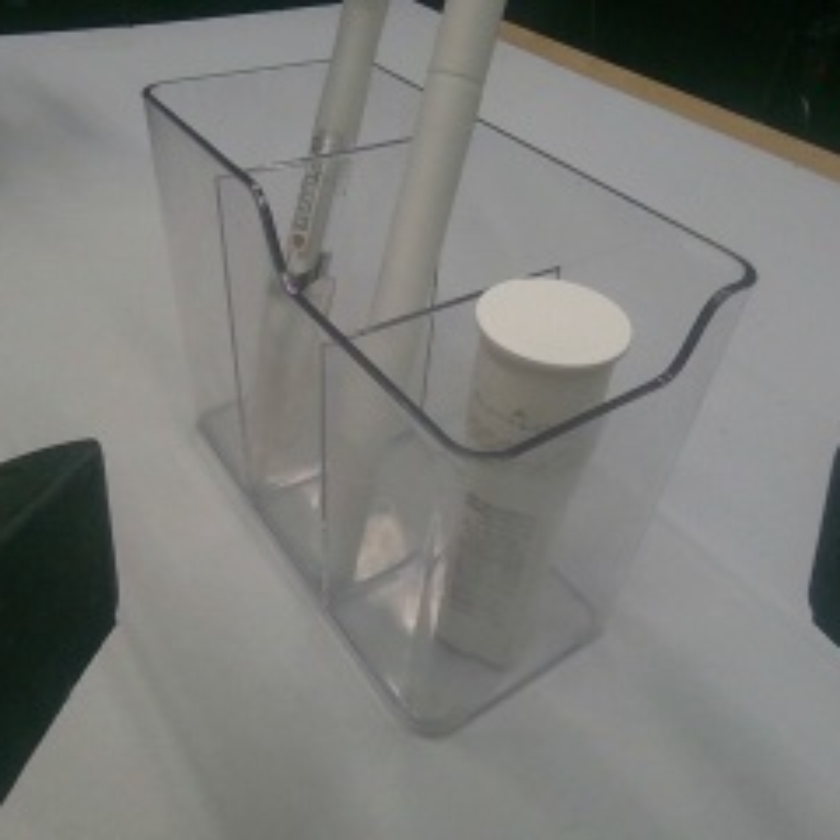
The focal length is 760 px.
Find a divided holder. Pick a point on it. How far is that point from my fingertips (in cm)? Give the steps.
Where the fingertips would meet: at (440, 463), depth ≈ 11.2 cm
Divided holder: at (334, 411), depth ≈ 13.8 cm
Forward = object depth - fingertip depth = 13.8 - 11.2 = 2.6 cm
Right of the fingertips ≈ -1.7 cm
Down from the fingertips ≈ -0.8 cm
Straight-line distance = √(forward² + right² + down²) = √(2.6² + (-1.7)² + (-0.8)²) = 3.2 cm
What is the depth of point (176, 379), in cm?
25.4
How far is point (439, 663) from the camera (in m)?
0.145
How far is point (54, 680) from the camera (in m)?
0.076
